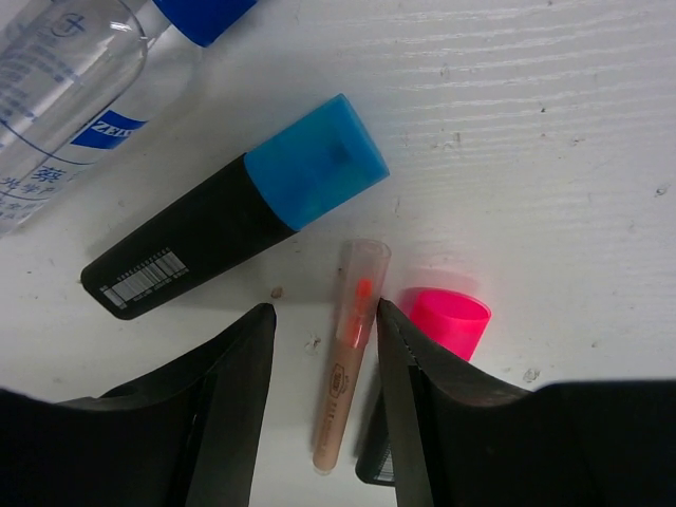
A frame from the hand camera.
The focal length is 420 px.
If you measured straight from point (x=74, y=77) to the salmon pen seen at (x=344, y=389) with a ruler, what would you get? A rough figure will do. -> 132 millimeters
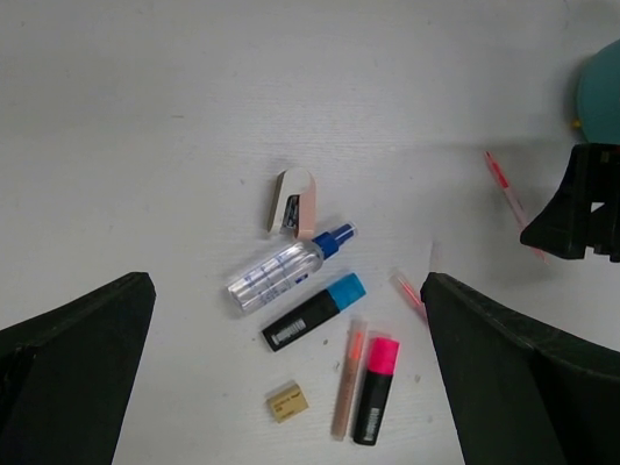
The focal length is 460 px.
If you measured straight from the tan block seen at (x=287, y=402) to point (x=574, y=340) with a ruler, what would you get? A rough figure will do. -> 367 millimeters
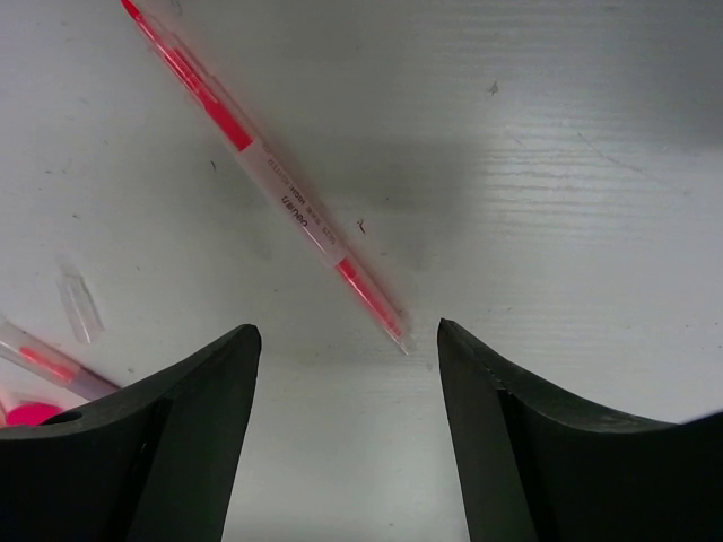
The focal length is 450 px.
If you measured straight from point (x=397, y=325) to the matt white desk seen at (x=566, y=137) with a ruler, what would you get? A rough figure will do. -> 94 millimeters
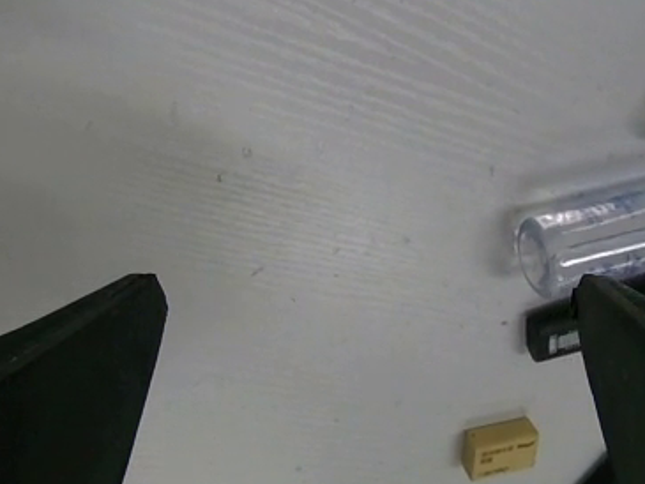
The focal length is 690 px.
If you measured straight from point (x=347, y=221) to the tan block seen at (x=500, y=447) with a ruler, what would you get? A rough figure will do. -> 139 millimeters
